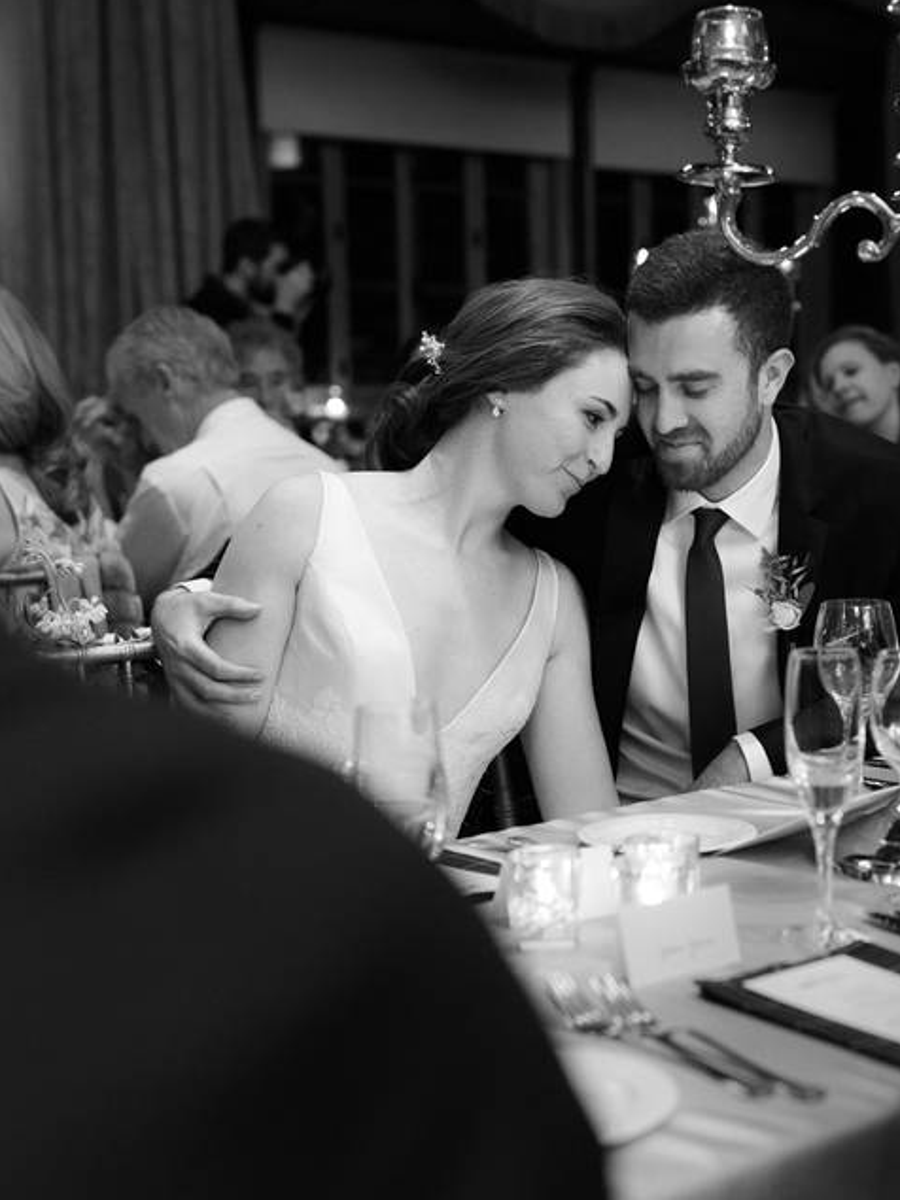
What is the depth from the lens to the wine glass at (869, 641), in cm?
200.8
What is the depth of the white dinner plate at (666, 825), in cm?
192.8
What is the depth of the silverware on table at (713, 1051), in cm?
129.7
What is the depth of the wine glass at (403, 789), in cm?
138.6
